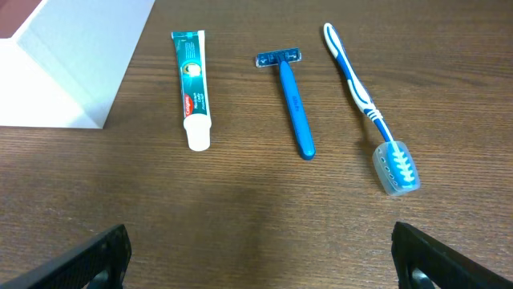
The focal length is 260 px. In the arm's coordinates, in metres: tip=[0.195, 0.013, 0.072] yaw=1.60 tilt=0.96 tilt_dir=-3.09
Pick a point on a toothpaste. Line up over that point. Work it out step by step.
Toothpaste: at (189, 39)
Going straight down, the gripper lands at: (259, 264)
Gap right in the picture: about -0.070 m
Gap up in the picture: about 0.206 m
Picture right, in the arm's axes = (cos(yaw), sin(yaw)) = (cos(1.60), sin(1.60)) = (-0.029, 1.000)
Picture up, in the arm's axes = (-sin(yaw), cos(yaw)) = (-1.000, -0.029)
Move = gap right * picture right + gap up * picture up = -0.070 * (-0.029, 1.000) + 0.206 * (-1.000, -0.029) = (-0.204, -0.076) m
New position = tip + move = (0.195, 0.013) + (-0.204, -0.076) = (-0.009, -0.063) m
Distance to move = sqrt((-0.204)^2 + (-0.076)^2) = 0.218 m
Lined up already (within 0.02 m)? 0.218 >= 0.02, so no
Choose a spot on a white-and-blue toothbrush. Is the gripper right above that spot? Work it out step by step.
White-and-blue toothbrush: at (394, 164)
Going straight down, the gripper lands at: (259, 264)
Gap right in the picture: about 0.091 m
Gap up in the picture: about 0.058 m
Picture right, in the arm's axes = (cos(yaw), sin(yaw)) = (cos(1.60), sin(1.60)) = (-0.029, 1.000)
Picture up, in the arm's axes = (-sin(yaw), cos(yaw)) = (-1.000, -0.029)
Move = gap right * picture right + gap up * picture up = 0.091 * (-0.029, 1.000) + 0.058 * (-1.000, -0.029) = (-0.061, 0.089) m
New position = tip + move = (0.195, 0.013) + (-0.061, 0.089) = (0.134, 0.102) m
Distance to move = sqrt((-0.061)^2 + 0.089^2) = 0.108 m
Lined up (within 0.02 m)? 0.108 >= 0.02, so no
